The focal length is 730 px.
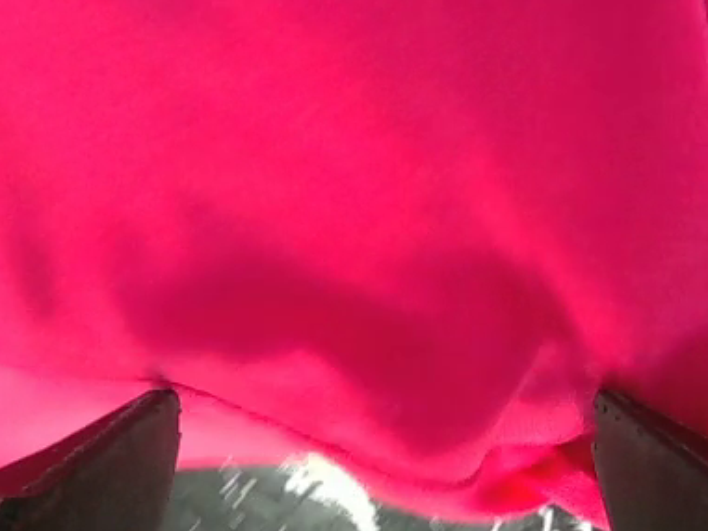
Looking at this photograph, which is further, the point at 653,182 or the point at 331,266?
the point at 331,266

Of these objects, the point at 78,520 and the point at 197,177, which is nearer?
the point at 78,520

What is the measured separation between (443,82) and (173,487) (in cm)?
15.5

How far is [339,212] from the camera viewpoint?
0.13m

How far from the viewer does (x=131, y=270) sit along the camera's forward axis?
0.14 metres

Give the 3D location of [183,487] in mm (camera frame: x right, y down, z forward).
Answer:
(-51, 66, 215)

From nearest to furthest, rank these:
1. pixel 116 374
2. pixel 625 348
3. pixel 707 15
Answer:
pixel 707 15 → pixel 625 348 → pixel 116 374

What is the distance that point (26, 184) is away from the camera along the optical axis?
0.13 meters

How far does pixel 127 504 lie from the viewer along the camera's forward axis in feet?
0.40

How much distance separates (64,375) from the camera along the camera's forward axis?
14.9 centimetres

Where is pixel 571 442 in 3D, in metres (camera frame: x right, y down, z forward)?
(0.044, 0.036, 0.145)

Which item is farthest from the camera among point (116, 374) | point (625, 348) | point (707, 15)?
point (116, 374)

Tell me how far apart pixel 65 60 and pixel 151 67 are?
14 mm

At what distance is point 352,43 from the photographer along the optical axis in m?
0.11

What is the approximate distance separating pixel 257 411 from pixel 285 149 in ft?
0.18

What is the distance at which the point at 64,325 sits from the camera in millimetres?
142

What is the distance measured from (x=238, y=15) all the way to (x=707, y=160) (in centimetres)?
7.3

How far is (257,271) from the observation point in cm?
13.5

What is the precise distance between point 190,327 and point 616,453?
0.275 feet

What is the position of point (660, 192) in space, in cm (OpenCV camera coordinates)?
(4.8, -1.1, 11.2)

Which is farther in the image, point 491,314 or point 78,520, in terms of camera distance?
point 491,314

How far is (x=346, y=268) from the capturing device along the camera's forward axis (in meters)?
0.13

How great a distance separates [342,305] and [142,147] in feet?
0.14
